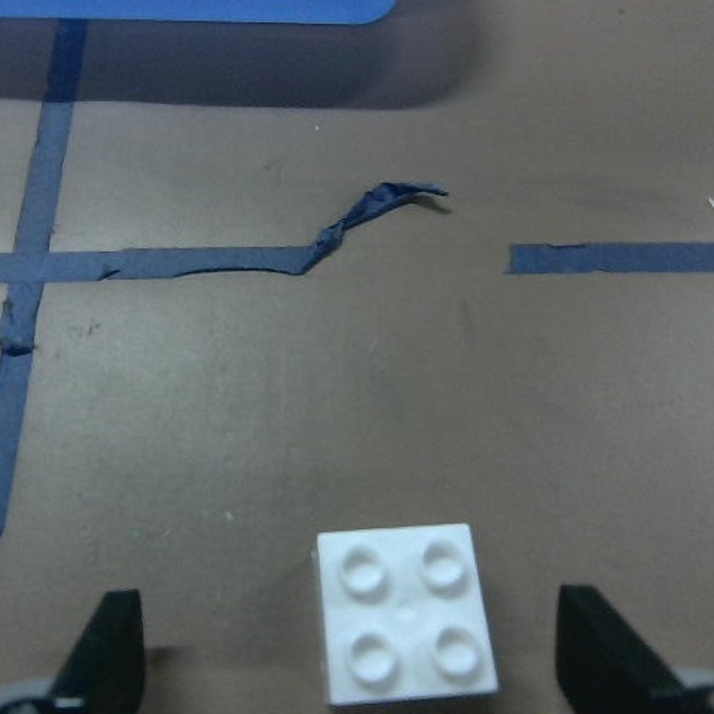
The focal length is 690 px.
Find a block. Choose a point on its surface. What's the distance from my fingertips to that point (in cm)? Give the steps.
Where the fingertips would meet: at (346, 611), depth ≈ 16.0 cm
Block: at (402, 601), depth ≈ 13.5 cm
Ahead = object depth - fingertip depth = 13.5 - 16.0 = -2.5 cm
Right of the fingertips ≈ 0.9 cm
Down from the fingertips ≈ -1.1 cm
Total distance = sqrt(ahead^2 + right^2 + down^2) = sqrt((-2.5)^2 + 0.9^2 + (-1.1)^2) = 2.9 cm
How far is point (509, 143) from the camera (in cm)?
21.8
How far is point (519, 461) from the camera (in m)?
0.171
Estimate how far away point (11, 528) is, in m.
0.162
